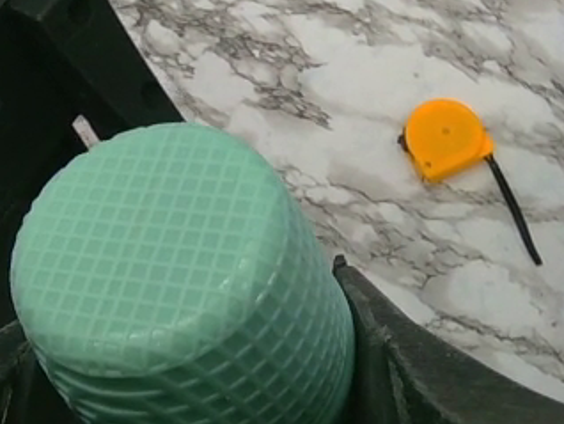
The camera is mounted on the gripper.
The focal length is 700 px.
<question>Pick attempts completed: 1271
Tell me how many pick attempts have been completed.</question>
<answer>1271 pick attempts have been completed.</answer>
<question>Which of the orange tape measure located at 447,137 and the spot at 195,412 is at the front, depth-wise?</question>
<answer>the spot at 195,412</answer>
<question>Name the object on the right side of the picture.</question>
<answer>It is an orange tape measure with a black strap.</answer>
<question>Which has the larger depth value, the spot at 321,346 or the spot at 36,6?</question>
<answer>the spot at 36,6</answer>
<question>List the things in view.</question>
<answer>Green textured cylindrical object, orange tape measure, marble-look surface, black gripper parts</answer>
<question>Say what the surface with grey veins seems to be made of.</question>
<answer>It looks like white marble or a marble-patterned material.</answer>
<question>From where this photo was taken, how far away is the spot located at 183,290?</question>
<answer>around 0.085 m</answer>
